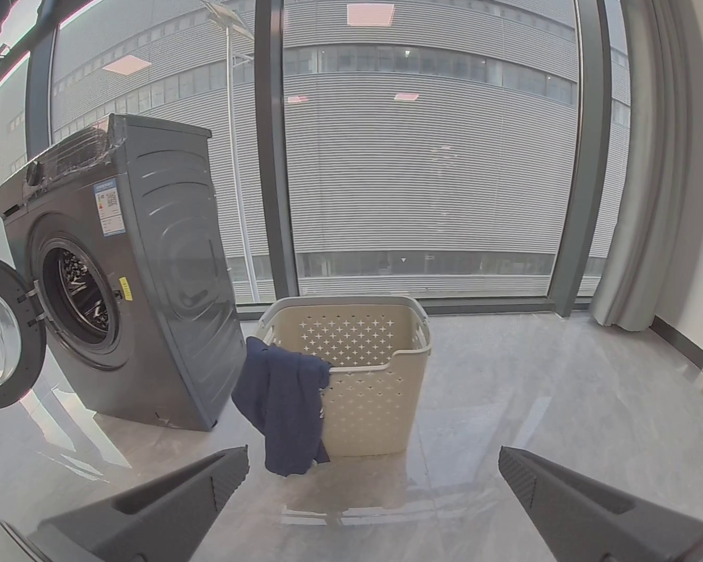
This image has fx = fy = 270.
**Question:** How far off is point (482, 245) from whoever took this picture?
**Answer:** The estimated depth of point (482, 245) from the camera is 128.2 cm.

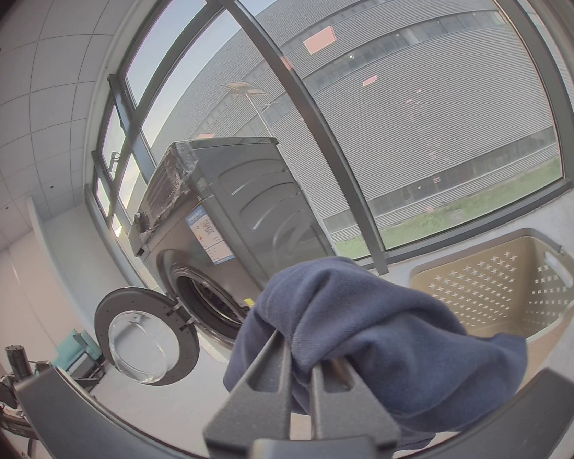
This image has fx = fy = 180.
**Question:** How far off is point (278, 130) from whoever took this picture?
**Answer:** The estimated depth of point (278, 130) from the camera is 91.4 cm.

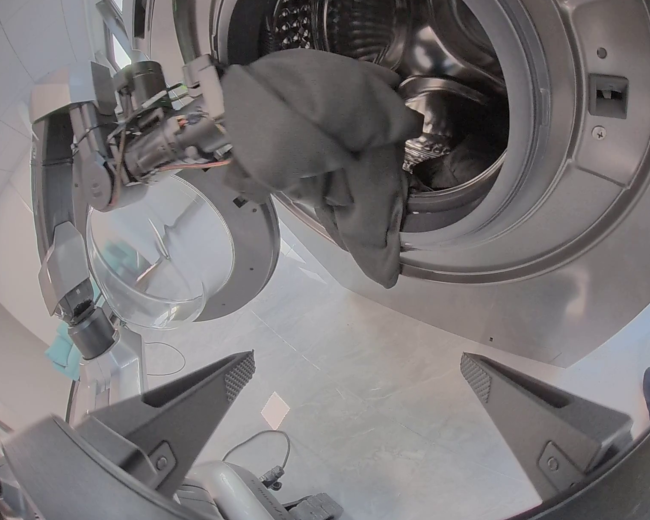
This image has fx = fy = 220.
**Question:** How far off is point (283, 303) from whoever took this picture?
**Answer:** The estimated depth of point (283, 303) from the camera is 80.1 cm.

